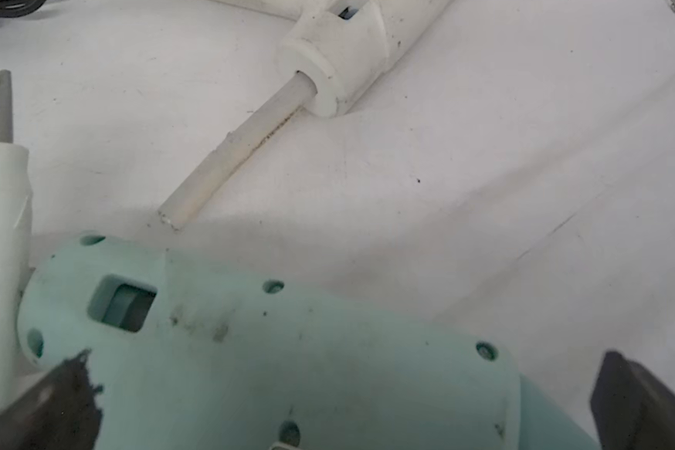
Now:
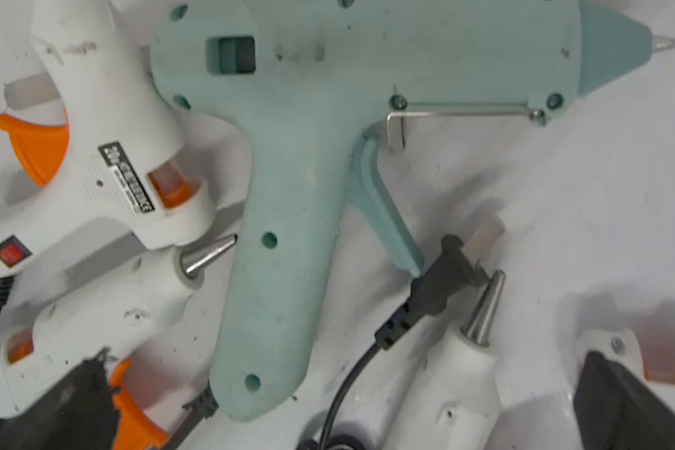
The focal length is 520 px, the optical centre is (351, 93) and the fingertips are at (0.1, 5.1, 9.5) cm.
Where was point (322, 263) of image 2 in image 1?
out of view
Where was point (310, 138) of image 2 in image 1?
[163, 447]
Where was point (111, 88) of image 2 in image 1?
out of view
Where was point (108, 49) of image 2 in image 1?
out of view
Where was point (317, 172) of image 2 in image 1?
out of view
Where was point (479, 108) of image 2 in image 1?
out of view
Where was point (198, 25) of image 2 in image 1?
[106, 259]
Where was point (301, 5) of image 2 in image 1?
[223, 275]
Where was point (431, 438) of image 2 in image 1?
out of view
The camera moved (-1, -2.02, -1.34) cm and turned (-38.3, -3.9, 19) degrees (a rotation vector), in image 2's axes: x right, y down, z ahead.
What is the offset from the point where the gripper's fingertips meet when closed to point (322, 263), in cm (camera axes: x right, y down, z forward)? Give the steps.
Same point in image 1: out of view, so can't triangulate
Depth ≈ 18.0 cm
Right of the camera ≈ -1.0 cm
Down from the camera ≈ 5.5 cm
Offset = (right, down, depth) - fingertips = (-1.0, 5.5, 18.0) - (0.1, 5.1, 9.5) = (-1.1, 0.4, 8.5) cm
Between the fingers? no
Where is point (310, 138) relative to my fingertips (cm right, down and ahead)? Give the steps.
Same point in image 1: (163, 447)
Lens distortion: small, but non-square pixels can throw off triangulation
Depth ≈ 17.2 cm
Right of the camera = (x - centre x) * depth / focal length = (310 - 351) * 17.2 / 520 = -1.4 cm
Down from the camera = (y - centre y) * depth / focal length = (138 - 93) * 17.2 / 520 = 1.5 cm
Offset = (right, down, depth) - fingertips = (-1.4, 1.5, 17.2) - (0.1, 5.1, 9.5) = (-1.5, -3.6, 7.7) cm
Between the fingers? no
